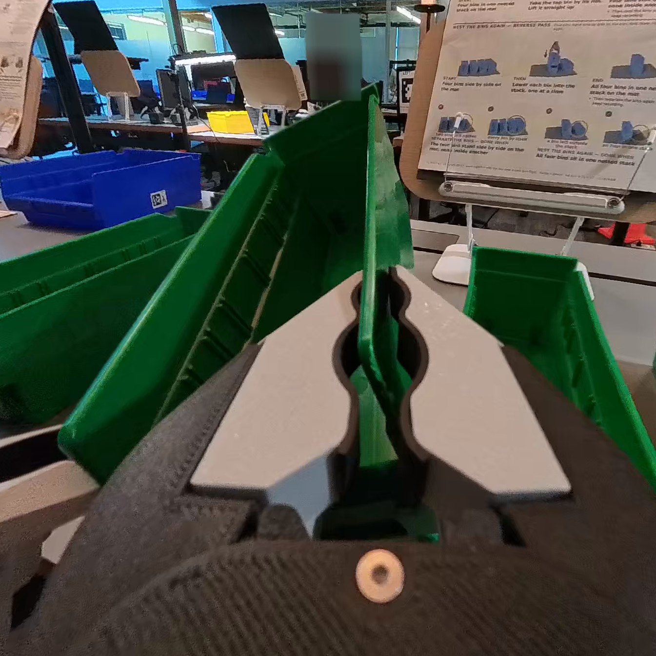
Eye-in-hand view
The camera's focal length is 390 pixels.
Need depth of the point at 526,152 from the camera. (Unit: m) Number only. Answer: 0.432
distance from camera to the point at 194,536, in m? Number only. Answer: 0.063
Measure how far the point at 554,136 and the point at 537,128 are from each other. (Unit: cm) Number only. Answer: 2.3
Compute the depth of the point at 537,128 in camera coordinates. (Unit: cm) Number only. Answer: 42.6
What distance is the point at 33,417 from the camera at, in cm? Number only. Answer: 35.3
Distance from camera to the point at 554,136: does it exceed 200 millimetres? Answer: Yep.
